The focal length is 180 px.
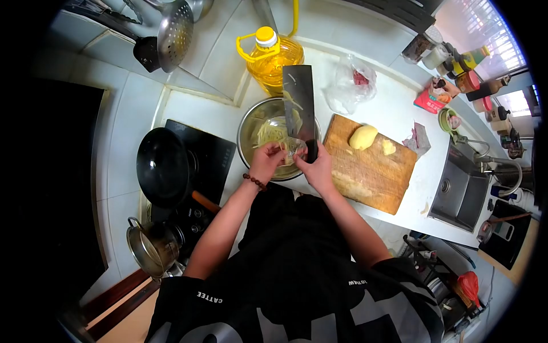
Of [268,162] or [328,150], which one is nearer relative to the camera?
[268,162]

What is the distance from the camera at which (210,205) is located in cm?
53.4

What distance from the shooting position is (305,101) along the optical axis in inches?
14.90

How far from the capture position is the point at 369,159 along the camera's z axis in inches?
23.32

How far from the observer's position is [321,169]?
1.373 feet

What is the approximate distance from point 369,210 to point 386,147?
0.824ft

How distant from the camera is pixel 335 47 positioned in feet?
1.845

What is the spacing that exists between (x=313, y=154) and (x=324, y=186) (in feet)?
0.278

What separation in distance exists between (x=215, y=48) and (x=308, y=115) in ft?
1.080

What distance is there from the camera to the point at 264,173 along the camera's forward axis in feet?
1.359

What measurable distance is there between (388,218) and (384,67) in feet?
2.014

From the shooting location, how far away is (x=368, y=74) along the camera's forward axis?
0.459 meters

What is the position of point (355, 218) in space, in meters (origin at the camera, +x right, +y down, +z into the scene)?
(0.190, 0.125, 0.388)

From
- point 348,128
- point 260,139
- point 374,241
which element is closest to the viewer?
point 374,241

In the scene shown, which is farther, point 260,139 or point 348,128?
point 260,139

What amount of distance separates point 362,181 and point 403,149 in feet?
0.726

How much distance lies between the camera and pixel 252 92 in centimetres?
68.1

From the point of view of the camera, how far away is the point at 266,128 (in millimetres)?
658

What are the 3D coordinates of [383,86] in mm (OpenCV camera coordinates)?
(429, -329, 566)

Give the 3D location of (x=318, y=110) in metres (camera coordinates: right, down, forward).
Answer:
(0.154, -0.217, 0.630)

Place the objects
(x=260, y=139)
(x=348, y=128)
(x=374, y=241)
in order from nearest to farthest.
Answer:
1. (x=374, y=241)
2. (x=348, y=128)
3. (x=260, y=139)

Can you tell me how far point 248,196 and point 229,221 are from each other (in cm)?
7.5
